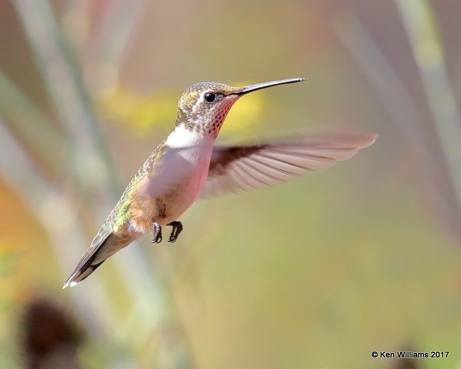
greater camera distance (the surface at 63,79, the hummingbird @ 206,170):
The surface at 63,79
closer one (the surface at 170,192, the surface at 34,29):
The surface at 170,192
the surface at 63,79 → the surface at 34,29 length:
2cm
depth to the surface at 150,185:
22cm
